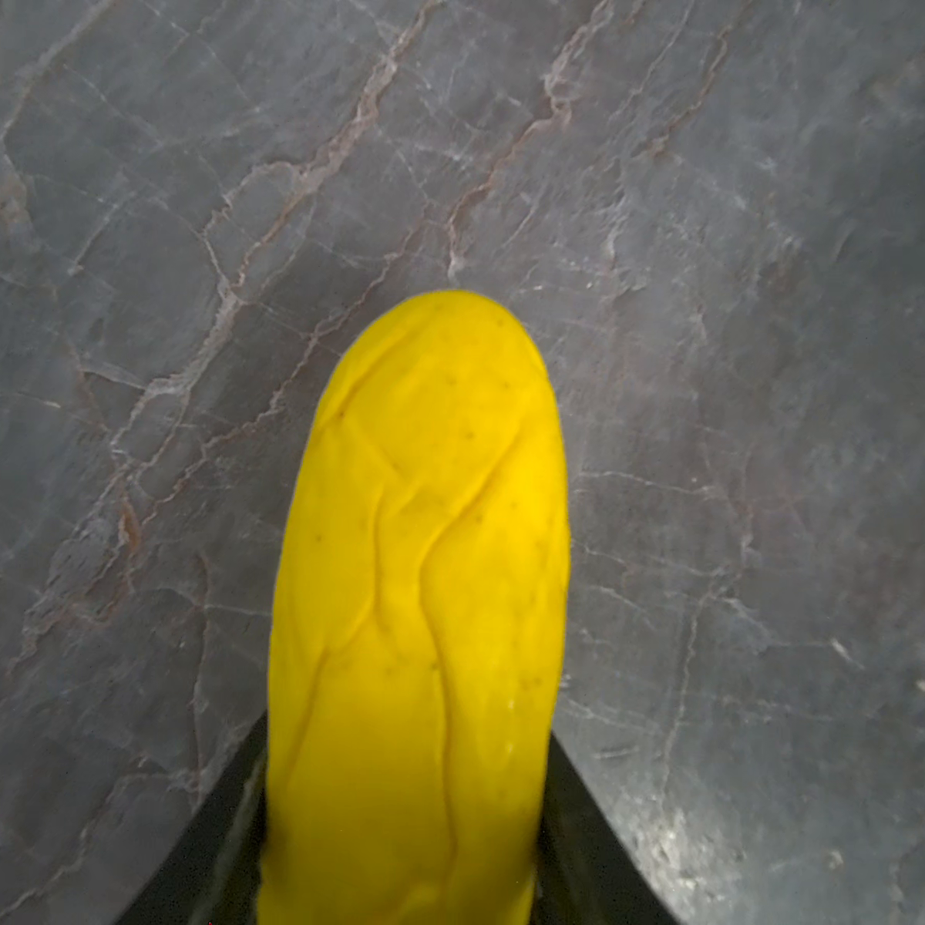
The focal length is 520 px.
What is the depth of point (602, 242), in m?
0.126
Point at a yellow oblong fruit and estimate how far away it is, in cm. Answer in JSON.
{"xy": [418, 608], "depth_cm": 6.8}
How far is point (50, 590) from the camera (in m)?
0.116
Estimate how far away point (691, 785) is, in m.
0.112
